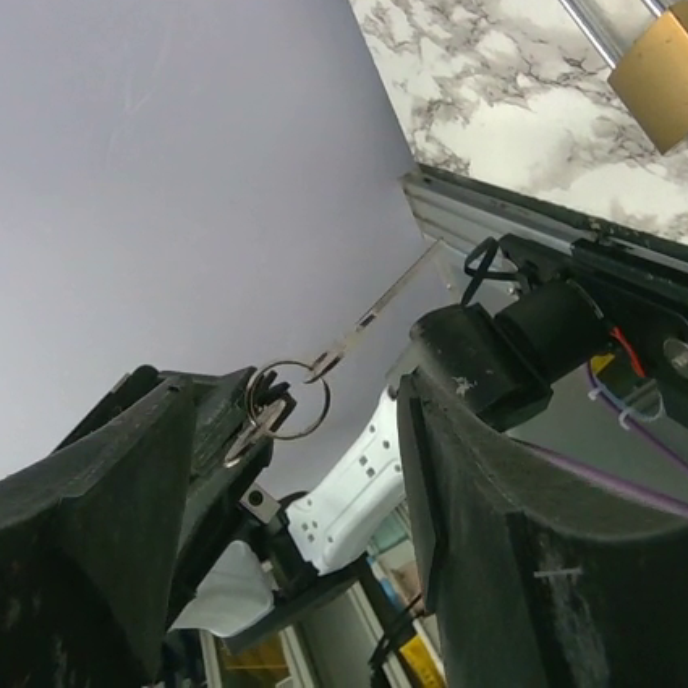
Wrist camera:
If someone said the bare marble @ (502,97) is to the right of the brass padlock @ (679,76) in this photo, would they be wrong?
yes
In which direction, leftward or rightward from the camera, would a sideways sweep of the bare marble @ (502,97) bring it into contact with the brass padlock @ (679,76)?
rightward
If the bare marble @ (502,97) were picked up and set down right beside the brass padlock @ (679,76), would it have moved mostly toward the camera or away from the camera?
toward the camera
